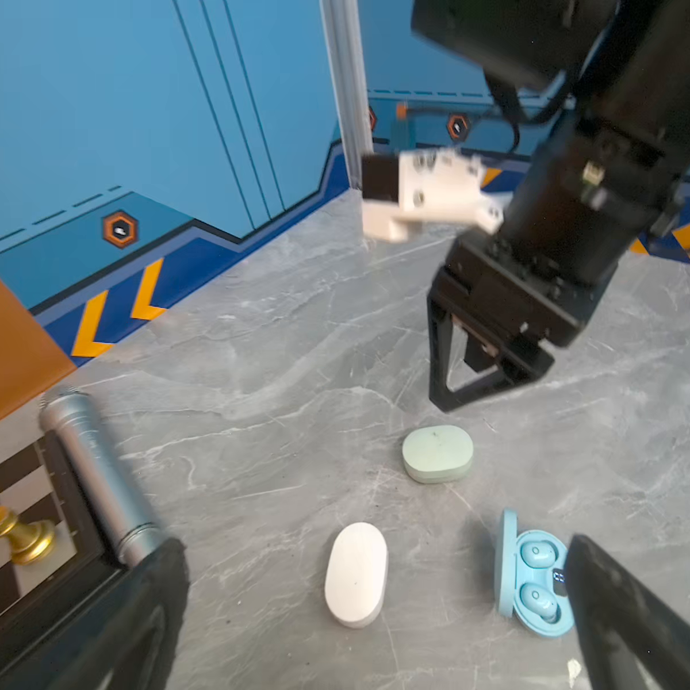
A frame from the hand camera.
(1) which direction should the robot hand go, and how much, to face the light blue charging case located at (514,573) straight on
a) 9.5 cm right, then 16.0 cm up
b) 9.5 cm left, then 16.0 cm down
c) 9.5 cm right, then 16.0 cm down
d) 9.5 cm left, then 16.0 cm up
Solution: c
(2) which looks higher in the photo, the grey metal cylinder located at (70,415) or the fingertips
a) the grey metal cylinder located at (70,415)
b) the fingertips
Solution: a
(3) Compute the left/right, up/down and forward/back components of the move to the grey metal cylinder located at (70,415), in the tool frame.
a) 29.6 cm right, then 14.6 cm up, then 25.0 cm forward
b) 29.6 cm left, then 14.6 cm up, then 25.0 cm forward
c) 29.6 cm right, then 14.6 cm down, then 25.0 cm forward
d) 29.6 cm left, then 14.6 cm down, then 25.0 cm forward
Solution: d
